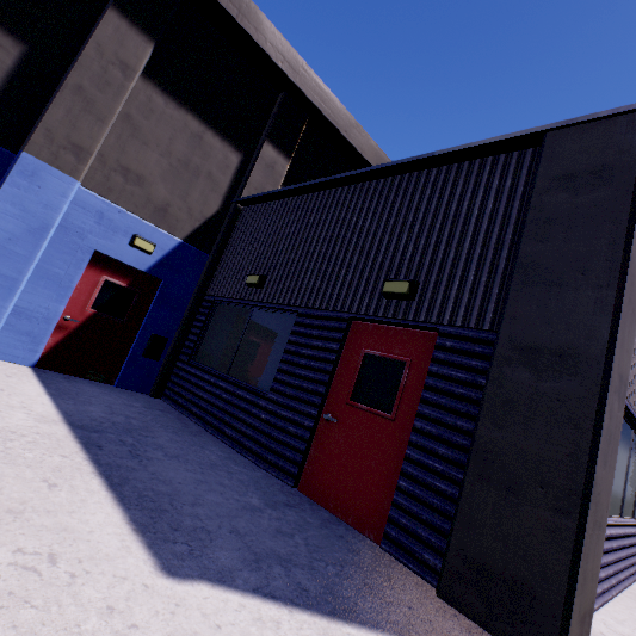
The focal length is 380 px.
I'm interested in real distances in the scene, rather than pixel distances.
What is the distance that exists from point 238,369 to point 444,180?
4907 mm

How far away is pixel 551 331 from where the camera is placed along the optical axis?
140 inches

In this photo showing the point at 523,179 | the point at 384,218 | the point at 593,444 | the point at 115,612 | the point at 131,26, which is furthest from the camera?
the point at 131,26

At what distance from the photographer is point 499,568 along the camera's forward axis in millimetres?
3240

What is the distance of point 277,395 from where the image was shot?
618cm

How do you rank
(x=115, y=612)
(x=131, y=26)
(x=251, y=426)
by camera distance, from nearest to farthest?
(x=115, y=612), (x=251, y=426), (x=131, y=26)

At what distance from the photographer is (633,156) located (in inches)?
141

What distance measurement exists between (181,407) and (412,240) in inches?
226

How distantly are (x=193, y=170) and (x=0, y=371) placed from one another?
5.52 meters

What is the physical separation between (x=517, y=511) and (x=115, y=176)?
343 inches

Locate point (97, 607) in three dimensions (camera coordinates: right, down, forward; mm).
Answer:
(-1110, 1453, 2029)

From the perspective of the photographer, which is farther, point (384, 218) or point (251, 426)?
point (251, 426)

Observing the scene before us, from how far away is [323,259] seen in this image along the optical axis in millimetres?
6628

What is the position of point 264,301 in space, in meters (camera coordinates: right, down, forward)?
(-1.03, -0.34, 7.41)

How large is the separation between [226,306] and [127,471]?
16.5 feet

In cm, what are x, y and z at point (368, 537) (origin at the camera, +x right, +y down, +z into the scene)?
(57, 246, 444)

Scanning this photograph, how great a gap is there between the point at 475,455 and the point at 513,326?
4.32 feet

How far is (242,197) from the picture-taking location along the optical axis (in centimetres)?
923

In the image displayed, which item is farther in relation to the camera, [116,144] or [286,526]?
[116,144]

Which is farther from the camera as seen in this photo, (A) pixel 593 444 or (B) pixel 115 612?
(A) pixel 593 444

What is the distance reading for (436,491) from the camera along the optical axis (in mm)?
4005

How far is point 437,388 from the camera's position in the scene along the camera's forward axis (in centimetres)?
438

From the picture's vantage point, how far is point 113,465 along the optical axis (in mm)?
3958
